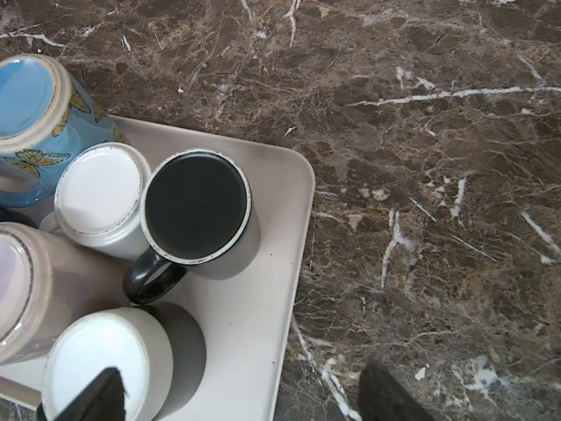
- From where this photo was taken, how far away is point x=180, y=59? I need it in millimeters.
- Maybe 365 millimeters.
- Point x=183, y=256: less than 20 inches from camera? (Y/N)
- Y
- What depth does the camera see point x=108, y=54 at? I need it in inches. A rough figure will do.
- Approximately 14 inches.
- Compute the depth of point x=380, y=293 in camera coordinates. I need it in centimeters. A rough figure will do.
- About 29 centimeters from the camera.
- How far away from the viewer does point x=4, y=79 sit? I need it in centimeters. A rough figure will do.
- 22 centimeters, roughly.
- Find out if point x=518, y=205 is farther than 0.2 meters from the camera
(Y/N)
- Y
